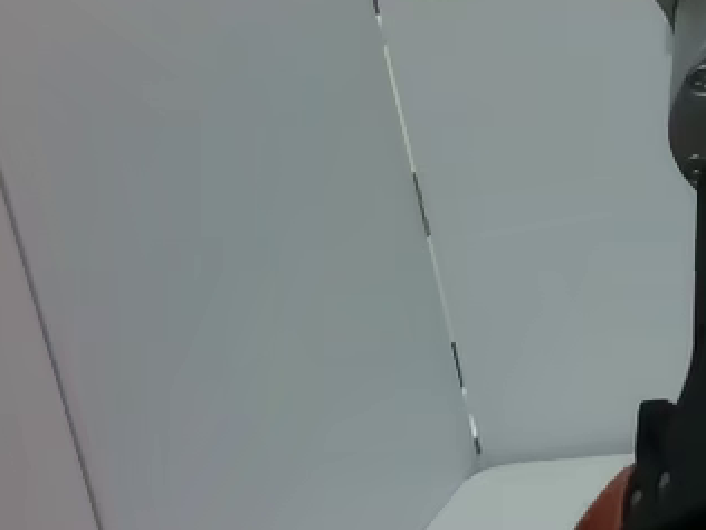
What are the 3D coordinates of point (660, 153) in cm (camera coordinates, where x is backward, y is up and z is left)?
(-85.1, 7.1, -19.5)

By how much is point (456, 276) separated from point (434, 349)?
53 mm

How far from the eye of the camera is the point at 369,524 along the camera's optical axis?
82.2 centimetres

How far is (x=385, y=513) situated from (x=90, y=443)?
279mm

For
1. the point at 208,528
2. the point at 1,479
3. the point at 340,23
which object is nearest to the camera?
the point at 1,479

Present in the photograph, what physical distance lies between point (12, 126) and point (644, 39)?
0.414 metres

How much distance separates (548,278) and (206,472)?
0.316 meters

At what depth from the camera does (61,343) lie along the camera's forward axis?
1.969 ft

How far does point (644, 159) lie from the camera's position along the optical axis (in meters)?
0.856

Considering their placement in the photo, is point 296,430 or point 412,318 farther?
point 412,318

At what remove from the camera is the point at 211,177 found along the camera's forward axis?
0.719m

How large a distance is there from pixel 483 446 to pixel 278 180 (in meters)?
0.286

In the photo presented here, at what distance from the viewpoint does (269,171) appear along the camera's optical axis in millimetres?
771

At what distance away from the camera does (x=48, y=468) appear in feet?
1.907

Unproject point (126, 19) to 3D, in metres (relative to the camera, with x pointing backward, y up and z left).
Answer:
(-0.671, 0.120, 0.110)

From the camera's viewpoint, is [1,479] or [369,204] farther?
[369,204]

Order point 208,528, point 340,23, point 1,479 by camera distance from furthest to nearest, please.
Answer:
point 340,23 > point 208,528 > point 1,479

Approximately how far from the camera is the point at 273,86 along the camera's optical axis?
78.7 centimetres

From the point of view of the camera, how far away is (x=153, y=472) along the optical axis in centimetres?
64.5

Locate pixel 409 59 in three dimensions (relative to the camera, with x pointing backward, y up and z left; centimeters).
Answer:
(-90.2, 13.7, -3.8)

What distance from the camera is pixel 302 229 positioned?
2.609 feet

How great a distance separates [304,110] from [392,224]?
12.0 centimetres

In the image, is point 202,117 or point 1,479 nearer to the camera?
point 1,479
